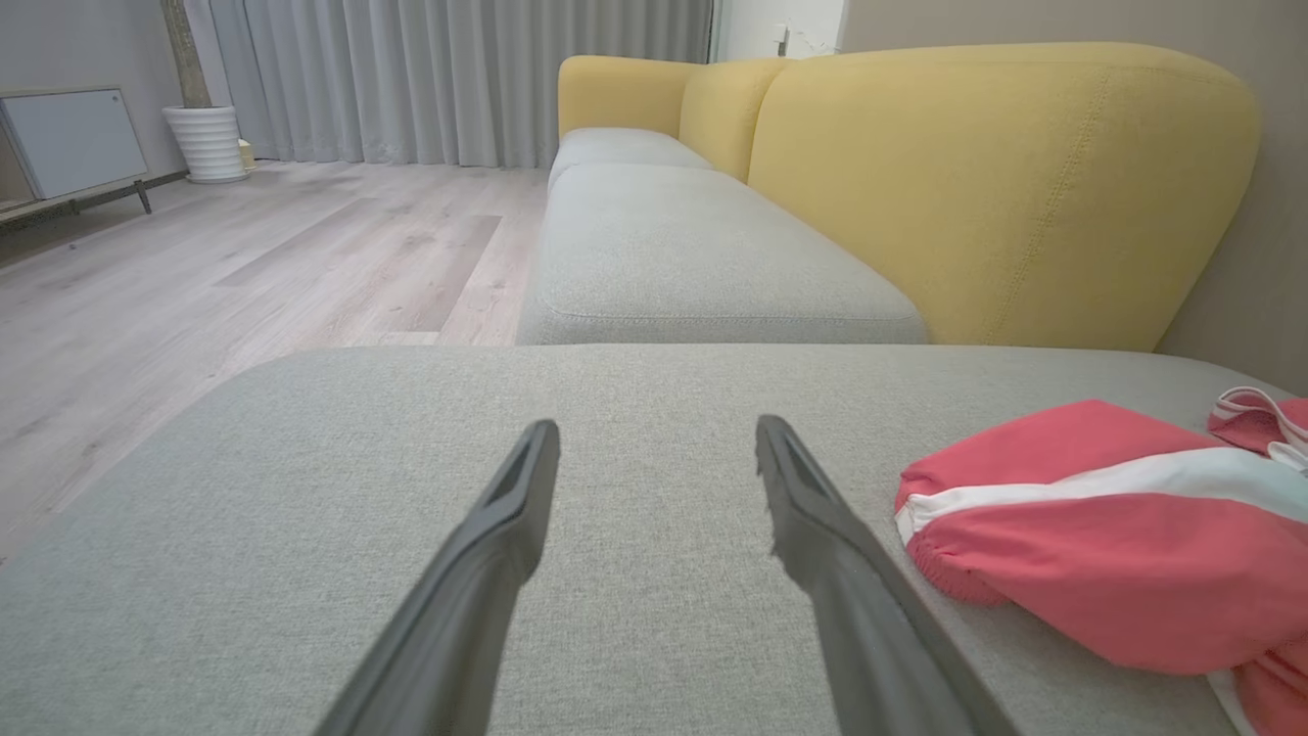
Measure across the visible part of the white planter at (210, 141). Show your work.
Physical span: about 27.9 cm
Edges: (181, 148), (237, 136)
Span in pixels = sqrt((237 - 181)^2 + (148 - 136)^2) = 57 px
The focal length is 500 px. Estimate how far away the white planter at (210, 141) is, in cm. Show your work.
Distance from the camera = focal length * physical span / span in pixels = 500 * 27.9 / 57 = 244.7 cm
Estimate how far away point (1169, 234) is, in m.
0.58
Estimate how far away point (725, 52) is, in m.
2.82
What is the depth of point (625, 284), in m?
0.65
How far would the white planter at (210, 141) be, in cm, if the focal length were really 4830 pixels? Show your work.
Distance from the camera = focal length * physical span / span in pixels = 4830 * 27.9 / 57 = 2364.2 cm
